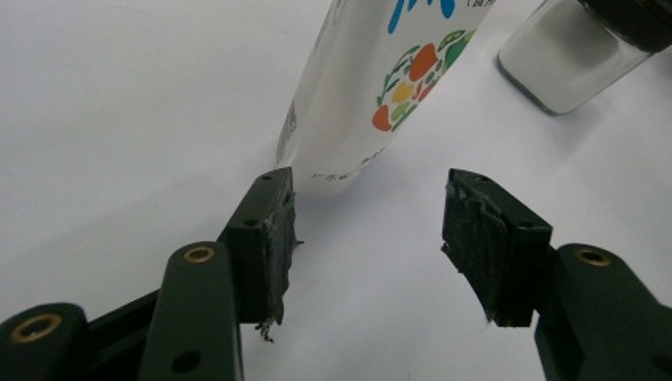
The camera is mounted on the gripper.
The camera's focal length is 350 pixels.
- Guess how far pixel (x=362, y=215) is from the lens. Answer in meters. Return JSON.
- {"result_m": 0.170}
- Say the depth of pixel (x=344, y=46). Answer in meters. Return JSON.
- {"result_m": 0.092}
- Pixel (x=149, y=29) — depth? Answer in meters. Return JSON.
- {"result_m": 0.180}
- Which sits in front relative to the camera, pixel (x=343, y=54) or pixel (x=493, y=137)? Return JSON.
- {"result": "pixel (x=343, y=54)"}
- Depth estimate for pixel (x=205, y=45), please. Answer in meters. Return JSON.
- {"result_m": 0.187}
